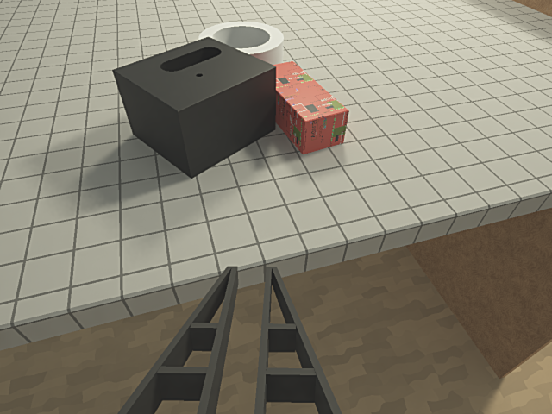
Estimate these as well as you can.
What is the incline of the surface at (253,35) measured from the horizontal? about 90°
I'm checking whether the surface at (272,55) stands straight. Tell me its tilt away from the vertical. about 0°
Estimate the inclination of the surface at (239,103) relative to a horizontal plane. about 90°
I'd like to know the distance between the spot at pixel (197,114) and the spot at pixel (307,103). about 11.8 centimetres
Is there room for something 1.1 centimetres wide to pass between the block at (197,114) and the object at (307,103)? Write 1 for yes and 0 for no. 0
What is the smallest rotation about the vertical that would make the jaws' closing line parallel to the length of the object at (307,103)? about 64°
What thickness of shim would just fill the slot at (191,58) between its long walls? about 2.6 centimetres
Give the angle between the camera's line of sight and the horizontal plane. about 46°
